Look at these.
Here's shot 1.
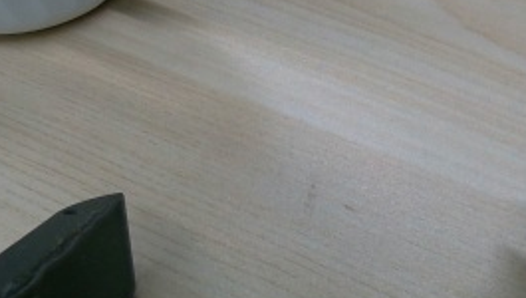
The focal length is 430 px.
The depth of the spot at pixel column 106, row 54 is 13.8cm.
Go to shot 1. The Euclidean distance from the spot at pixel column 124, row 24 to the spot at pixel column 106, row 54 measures 1.3cm.
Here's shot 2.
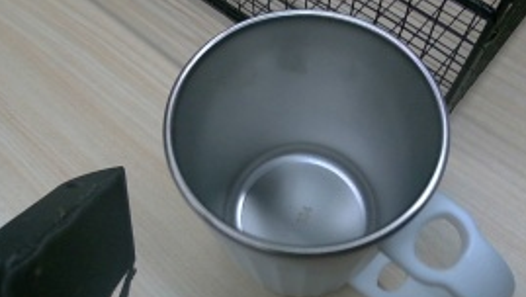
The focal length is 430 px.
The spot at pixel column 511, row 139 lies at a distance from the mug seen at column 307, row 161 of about 12.9cm.
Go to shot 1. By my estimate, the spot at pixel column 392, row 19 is 13.7cm from the camera.
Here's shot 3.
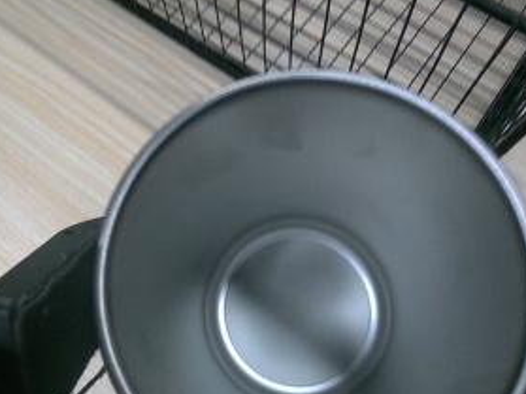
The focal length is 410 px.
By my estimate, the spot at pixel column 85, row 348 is 7.5cm from the camera.
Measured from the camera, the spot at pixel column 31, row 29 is 23.5cm away.
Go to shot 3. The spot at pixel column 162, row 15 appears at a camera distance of 23.2cm.
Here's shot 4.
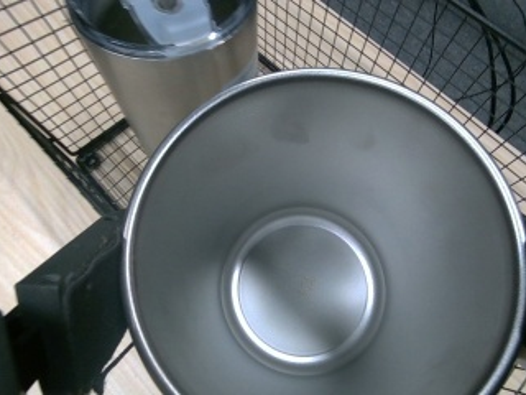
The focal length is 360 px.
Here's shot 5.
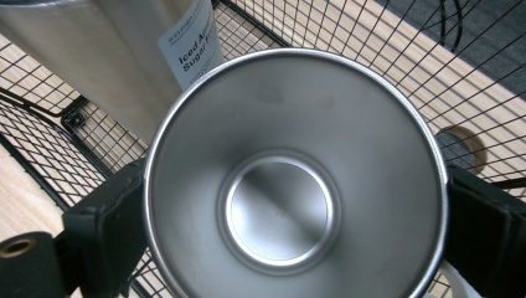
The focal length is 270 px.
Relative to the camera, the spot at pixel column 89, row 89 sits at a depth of 12.3cm.
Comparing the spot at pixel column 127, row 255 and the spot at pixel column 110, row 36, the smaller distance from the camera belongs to the spot at pixel column 127, row 255.
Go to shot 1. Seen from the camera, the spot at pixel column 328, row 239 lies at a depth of 10.2cm.
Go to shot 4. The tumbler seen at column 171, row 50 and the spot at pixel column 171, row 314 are 11.5cm apart.
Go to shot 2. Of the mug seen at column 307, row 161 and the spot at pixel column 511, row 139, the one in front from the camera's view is the mug seen at column 307, row 161.
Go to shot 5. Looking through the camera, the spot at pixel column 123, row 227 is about 6.5cm away.
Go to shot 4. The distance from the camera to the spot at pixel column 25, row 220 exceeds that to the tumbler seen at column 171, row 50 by 15.5cm.
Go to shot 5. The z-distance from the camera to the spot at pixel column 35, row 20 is 8.5cm.
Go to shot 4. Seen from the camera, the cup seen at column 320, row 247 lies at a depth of 11.6cm.
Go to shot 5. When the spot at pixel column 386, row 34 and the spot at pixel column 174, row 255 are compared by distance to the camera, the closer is the spot at pixel column 174, row 255.
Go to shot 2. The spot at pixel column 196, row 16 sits 28.7cm from the camera.
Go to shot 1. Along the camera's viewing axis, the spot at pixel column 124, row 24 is 14.4cm out.
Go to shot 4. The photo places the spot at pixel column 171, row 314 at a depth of 8.4cm.
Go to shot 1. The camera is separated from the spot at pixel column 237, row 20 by 14.1cm.
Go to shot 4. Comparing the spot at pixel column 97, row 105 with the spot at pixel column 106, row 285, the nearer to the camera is the spot at pixel column 106, row 285.
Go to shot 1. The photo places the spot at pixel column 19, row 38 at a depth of 14.4cm.
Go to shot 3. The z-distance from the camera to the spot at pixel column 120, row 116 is 21.3cm.
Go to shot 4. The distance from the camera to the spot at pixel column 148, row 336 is 7.4cm.
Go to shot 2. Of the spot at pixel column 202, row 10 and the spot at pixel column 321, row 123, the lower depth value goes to the spot at pixel column 321, row 123.
